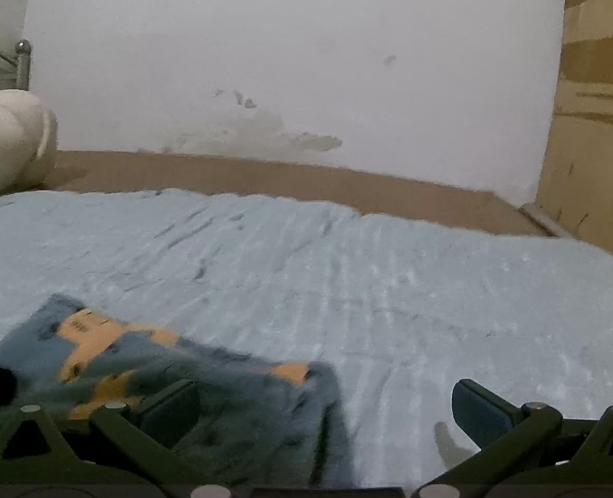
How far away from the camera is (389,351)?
27.1cm

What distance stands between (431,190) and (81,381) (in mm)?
1149

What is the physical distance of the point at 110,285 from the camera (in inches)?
13.28

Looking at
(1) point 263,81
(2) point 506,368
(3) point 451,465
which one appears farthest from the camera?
(1) point 263,81

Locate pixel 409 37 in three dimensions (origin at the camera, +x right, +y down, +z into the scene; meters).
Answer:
(0.344, -0.741, 1.177)

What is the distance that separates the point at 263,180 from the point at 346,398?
2.958ft

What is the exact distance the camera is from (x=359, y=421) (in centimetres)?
20.1

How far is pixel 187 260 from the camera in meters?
0.399

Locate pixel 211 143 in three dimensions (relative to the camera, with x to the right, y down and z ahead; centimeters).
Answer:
(-36.2, -40.7, 142.3)

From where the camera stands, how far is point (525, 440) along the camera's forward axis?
68 mm

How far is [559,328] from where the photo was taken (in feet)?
1.027

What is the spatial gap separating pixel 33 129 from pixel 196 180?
0.481 m

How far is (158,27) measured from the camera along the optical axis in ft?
4.221

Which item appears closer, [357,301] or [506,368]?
[506,368]

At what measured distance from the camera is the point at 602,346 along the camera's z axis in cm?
28.4

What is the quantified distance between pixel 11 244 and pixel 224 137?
3.522ft

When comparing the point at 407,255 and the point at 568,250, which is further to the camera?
the point at 568,250

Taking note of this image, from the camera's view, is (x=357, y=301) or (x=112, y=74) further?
(x=112, y=74)

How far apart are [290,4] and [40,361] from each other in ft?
4.560

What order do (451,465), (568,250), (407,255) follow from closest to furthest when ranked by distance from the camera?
1. (451,465)
2. (407,255)
3. (568,250)

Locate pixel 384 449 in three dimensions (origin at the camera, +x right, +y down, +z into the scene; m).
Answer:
(0.040, 0.104, 0.181)

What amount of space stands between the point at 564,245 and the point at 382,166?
88.8 cm

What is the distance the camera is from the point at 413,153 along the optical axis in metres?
1.311
